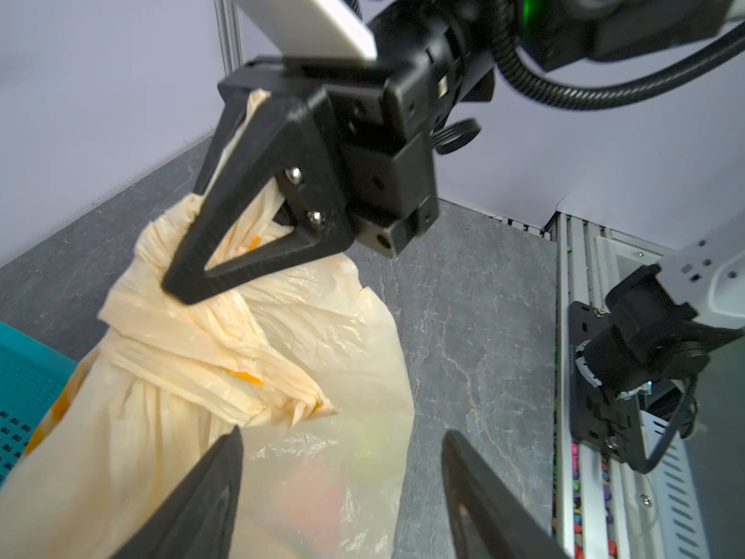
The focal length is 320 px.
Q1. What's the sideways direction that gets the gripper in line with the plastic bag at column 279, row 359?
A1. Left.

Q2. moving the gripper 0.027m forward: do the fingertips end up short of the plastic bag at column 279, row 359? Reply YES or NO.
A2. YES.

